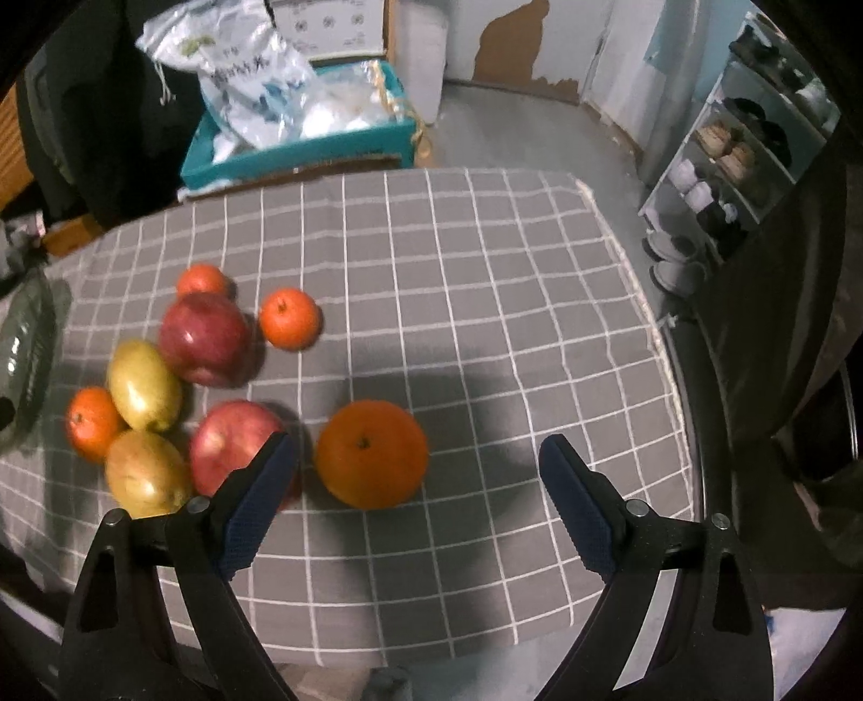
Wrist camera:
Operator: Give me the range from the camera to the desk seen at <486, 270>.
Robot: ~0.275m.
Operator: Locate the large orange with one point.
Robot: <371, 454>
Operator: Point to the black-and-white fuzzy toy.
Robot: I can't find the black-and-white fuzzy toy in this picture.
